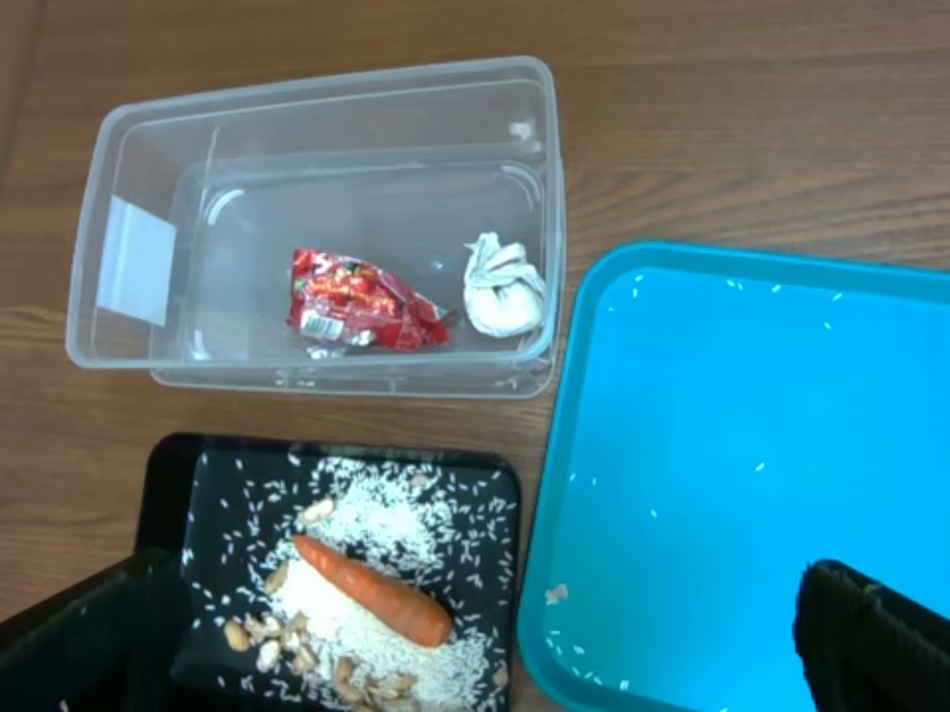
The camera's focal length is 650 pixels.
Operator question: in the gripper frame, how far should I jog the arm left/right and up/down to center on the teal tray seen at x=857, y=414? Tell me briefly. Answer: You'd move 22.7 centimeters to the right and 13.5 centimeters down.
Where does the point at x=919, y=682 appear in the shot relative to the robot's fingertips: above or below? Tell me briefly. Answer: In the shot, the point at x=919, y=682 is below the robot's fingertips.
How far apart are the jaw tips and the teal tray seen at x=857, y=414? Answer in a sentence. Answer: The distance separating the teal tray seen at x=857, y=414 from the fingertips is 37.9 centimeters.
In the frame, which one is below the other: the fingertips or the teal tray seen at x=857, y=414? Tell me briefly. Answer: The fingertips appear below the teal tray seen at x=857, y=414 in the frame.
